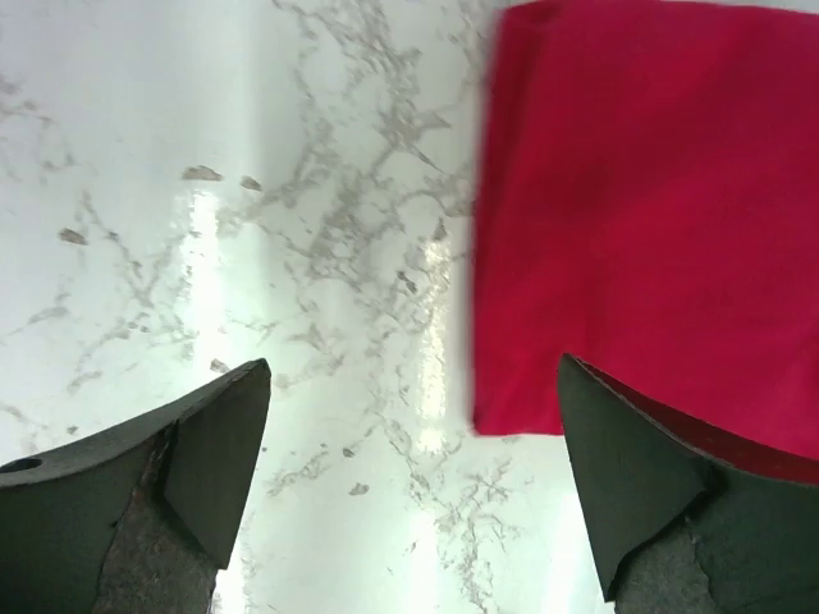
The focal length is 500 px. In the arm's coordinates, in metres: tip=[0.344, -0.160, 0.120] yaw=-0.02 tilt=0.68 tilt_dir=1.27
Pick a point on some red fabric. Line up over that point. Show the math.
Red fabric: pixel (646, 214)
Where the gripper would land: (366, 298)
Offset right in the picture ≈ 0.143 m
Offset up in the picture ≈ 0.040 m
Picture right, in the arm's axes = (cos(yaw), sin(yaw)) = (cos(-0.02), sin(-0.02)) = (1.000, -0.020)
Picture up, in the arm's axes = (-sin(yaw), cos(yaw)) = (0.020, 1.000)
Move = offset right × picture right + offset up × picture up = 0.143 × (1.000, -0.020) + 0.040 × (0.020, 1.000) = (0.144, 0.037) m
New position = tip + move = (0.344, -0.160) + (0.144, 0.037) = (0.488, -0.123) m
Length of the move = √(0.144² + 0.037²) = 0.149 m
Lined up before moving (within 0.02 m)? 0.149 ≥ 0.02, so no
